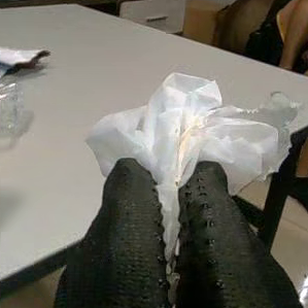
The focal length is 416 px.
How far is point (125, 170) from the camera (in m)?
0.087
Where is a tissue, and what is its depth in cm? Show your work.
Position in the image: (190, 123)
Opposite edges: (159, 85), (239, 191)
Span in pixels = sqrt((239 - 159)**2 + (191 - 85)**2) = 133 px
Physical span ~ 3.2 cm
Distance from the camera = focal length * physical span / span in pixels = 416 * 3.2 / 133 = 10.0 cm
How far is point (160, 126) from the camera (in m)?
0.099
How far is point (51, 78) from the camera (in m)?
0.550
